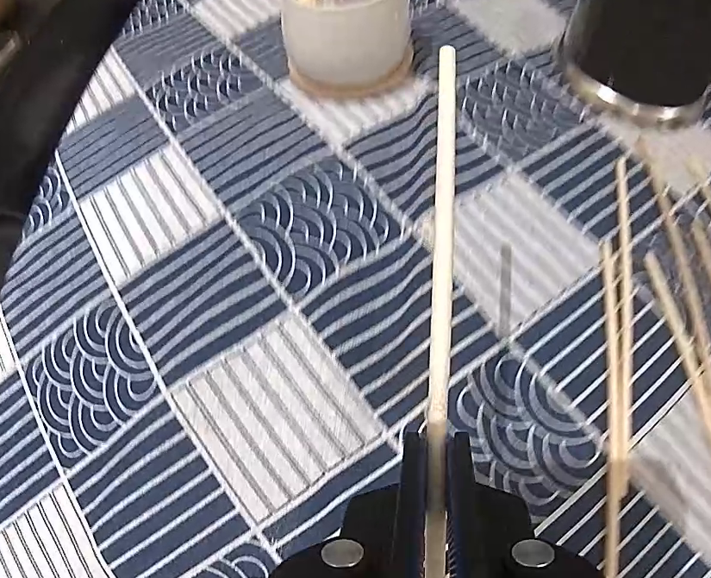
What distance is there between the surface at x=42, y=354 and the surface at x=524, y=125?
roughly 0.312 m
Find the depth of the surface at x=612, y=161.
roughly 0.288 m
Distance from camera to the surface at x=327, y=155 minus distance to the surface at x=627, y=515: what is it?
roughly 0.104 m
Tell me if the surface at x=119, y=206 is beyond 0.73 m from the camera.
no
is the camera less than 0.22 m away from the surface at x=524, y=125
no
Depth to the surface at x=42, y=354, please.
roughly 0.259 m
